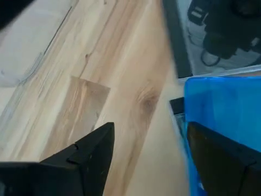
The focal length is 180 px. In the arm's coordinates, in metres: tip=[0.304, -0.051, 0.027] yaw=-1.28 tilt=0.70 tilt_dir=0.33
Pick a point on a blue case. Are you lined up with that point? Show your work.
Blue case: pixel (248, 120)
Spot straight below the gripper: (150, 139)
Gap right in the image ≈ 0.073 m
Gap up in the image ≈ 0.011 m
Image right, in the arm's axes = (cos(yaw), sin(yaw)) = (cos(-1.28), sin(-1.28)) = (0.287, -0.958)
Image up, in the arm's axes = (-sin(yaw), cos(yaw)) = (0.958, 0.287)
Move = gap right × image right + gap up × image up = 0.073 × (0.287, -0.958) + 0.011 × (0.958, 0.287) = (0.031, -0.067) m
Goal = tip + move = (0.304, -0.051) + (0.031, -0.067) = (0.335, -0.118) m
Length of the move = √(0.031² + (-0.067)²) = 0.074 m
Lined up (within 0.02 m)? 0.074 ≥ 0.02, so no
